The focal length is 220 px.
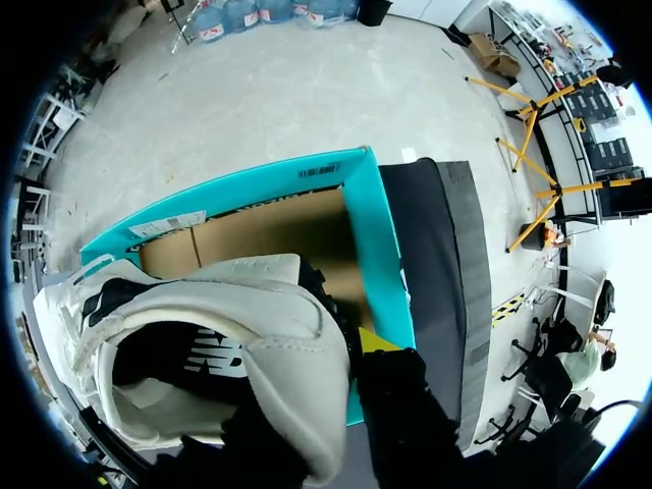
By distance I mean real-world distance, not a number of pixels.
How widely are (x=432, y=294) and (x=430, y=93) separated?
1571 mm

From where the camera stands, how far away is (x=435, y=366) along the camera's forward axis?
0.371m

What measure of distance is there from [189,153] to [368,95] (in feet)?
3.811

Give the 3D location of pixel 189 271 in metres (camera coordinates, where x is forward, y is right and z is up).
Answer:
(0.288, -0.249, -0.034)

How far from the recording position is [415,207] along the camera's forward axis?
1.154 ft

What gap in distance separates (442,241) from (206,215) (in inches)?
15.19

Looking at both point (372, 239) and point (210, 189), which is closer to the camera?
point (210, 189)

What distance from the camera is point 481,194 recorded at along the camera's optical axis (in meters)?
1.245

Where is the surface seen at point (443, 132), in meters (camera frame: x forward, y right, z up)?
(1.187, 0.702, 0.809)

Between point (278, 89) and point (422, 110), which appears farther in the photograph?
point (422, 110)

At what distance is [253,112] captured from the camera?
3.266ft

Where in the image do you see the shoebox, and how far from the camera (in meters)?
[382, 233], 0.203 meters

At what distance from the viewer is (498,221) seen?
4.201 ft

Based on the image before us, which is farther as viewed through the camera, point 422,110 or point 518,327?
point 518,327

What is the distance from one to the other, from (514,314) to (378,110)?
6.392 feet

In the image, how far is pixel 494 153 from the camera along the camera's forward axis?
1271mm

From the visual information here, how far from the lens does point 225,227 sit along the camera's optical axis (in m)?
0.296

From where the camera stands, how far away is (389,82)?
3.676 feet
